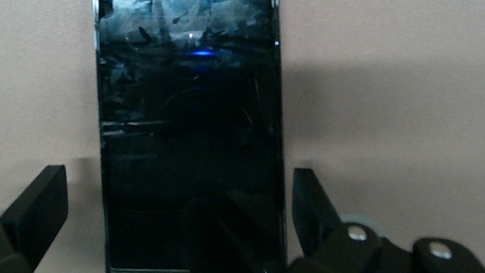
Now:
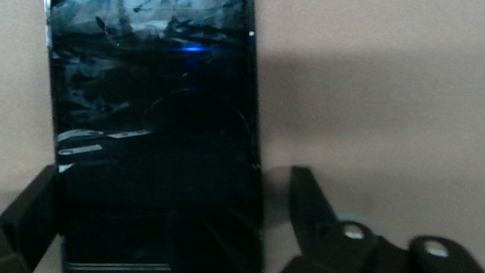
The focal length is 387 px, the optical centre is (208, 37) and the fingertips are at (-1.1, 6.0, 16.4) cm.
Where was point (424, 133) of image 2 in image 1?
[431, 134]
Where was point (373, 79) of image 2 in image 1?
[386, 84]
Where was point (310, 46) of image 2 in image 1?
[328, 54]
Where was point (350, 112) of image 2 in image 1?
[363, 114]
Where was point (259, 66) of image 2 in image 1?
[283, 72]
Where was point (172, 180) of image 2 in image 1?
[205, 173]
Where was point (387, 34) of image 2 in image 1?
[399, 44]
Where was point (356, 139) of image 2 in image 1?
[368, 140]
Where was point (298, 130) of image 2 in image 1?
[317, 130]
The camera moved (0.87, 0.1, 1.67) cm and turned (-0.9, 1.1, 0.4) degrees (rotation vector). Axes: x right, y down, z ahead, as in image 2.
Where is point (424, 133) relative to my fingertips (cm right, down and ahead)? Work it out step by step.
Same point in image 1: (431, 134)
Lens distortion: small
Without the rotation = (431, 134) rotated by (0.9, -1.1, -0.4) degrees = (421, 125)
Disparity in y = 125 - 133 = -8 px, too small to triangulate
Estimated depth ~ 14.7 cm
Right of the camera = (x - centre x) * depth / focal length = (424 - 208) * 14.7 / 387 = 8.2 cm
Down from the camera = (y - centre y) * depth / focal length = (133 - 37) * 14.7 / 387 = 3.6 cm
From the fingertips = (right, down, depth) - fingertips = (8.2, 3.6, 14.7) - (-1.1, 6.0, 16.4) = (9.3, -2.4, -1.7) cm
Between the fingers? no
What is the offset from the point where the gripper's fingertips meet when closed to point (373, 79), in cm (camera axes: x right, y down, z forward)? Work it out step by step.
Same point in image 1: (386, 84)
Lens distortion: small
Without the rotation = (386, 84) rotated by (0.9, -1.1, -0.4) degrees = (377, 76)
Disparity in x = 377 - 373 = 4 px, too small to triangulate
Estimated depth ~ 14.5 cm
Right of the camera = (x - centre x) * depth / focal length = (373 - 208) * 14.5 / 387 = 6.2 cm
Down from the camera = (y - centre y) * depth / focal length = (79 - 37) * 14.5 / 387 = 1.6 cm
From the fingertips = (right, down, depth) - fingertips = (6.2, 1.6, 14.5) - (-1.1, 6.0, 16.4) = (7.3, -4.4, -1.9) cm
Between the fingers? no
